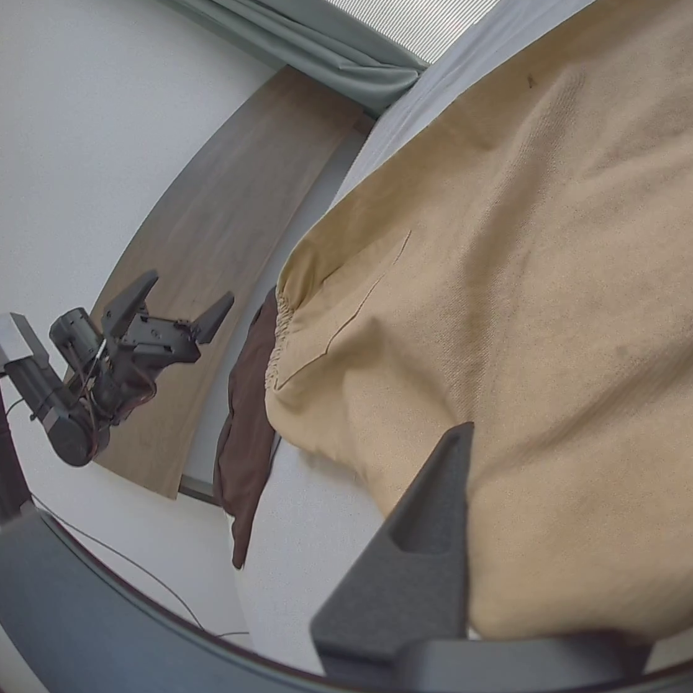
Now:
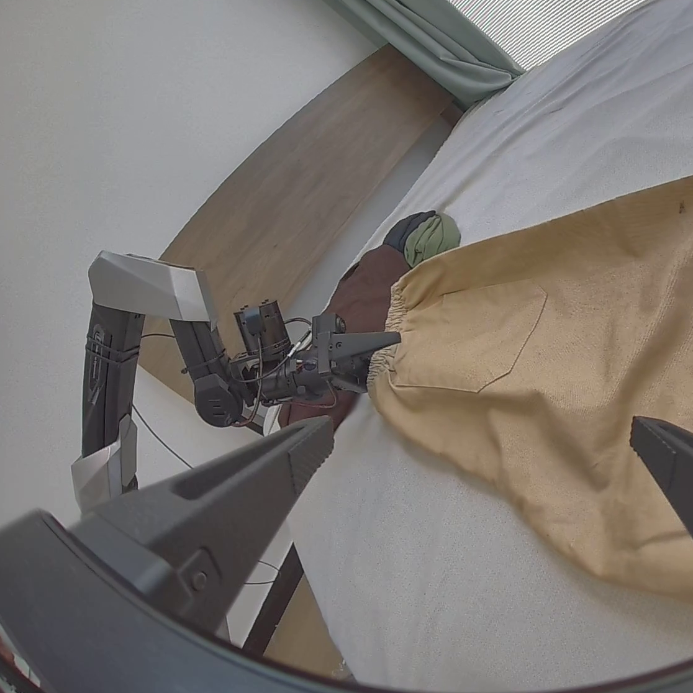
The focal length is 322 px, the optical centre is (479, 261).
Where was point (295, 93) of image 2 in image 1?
[193, 133]
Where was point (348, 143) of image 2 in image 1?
[256, 175]
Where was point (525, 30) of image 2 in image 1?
[423, 22]
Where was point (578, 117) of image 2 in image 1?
[471, 76]
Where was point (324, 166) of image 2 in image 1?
[233, 204]
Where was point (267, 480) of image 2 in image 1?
on the gripper
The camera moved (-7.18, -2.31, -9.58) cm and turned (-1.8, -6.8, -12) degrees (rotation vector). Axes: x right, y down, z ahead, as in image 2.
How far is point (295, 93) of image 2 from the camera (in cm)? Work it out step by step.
Same point in image 1: (193, 133)
Lens distortion: too large to triangulate
Depth by eye ≈ 99.5 cm
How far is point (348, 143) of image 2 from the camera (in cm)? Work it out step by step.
Same point in image 1: (256, 175)
Lens distortion: too large to triangulate
Depth by eye ≈ 106.5 cm
